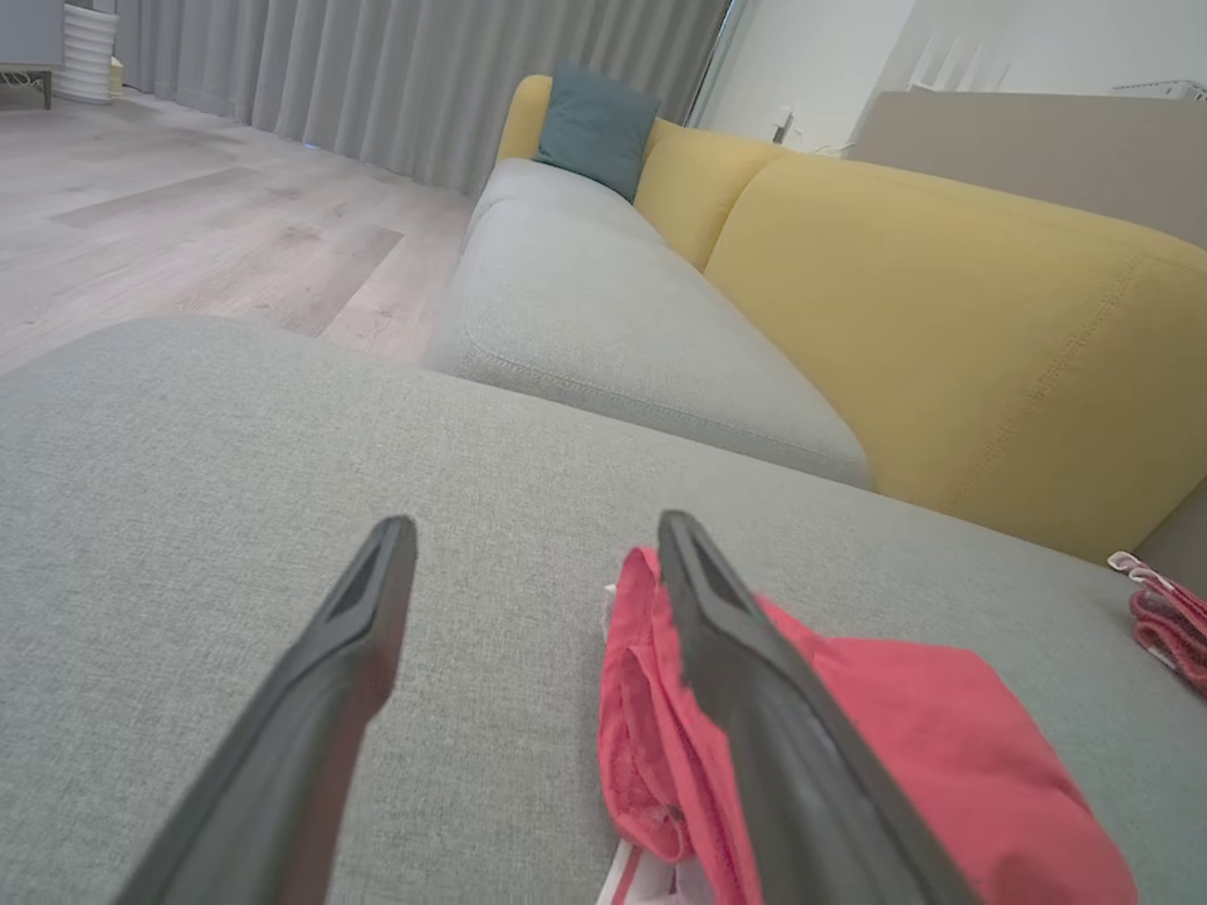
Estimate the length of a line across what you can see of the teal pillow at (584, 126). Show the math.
Physical size: about 43.2 cm
Endpoints: (547, 112), (643, 148)
Apparent size = sqrt((643 - 547)^2 + (148 - 112)^2) = 103 px
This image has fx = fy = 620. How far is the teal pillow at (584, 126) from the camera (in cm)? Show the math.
Distance = focal length * physical size / apparent size = 620 * 43.2 / 103 = 260.0 cm
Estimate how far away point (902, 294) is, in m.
0.86
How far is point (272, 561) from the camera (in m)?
0.26
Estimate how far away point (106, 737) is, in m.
0.19
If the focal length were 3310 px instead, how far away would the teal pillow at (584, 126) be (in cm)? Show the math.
Distance = focal length * physical size / apparent size = 3310 * 43.2 / 103 = 1388.3 cm
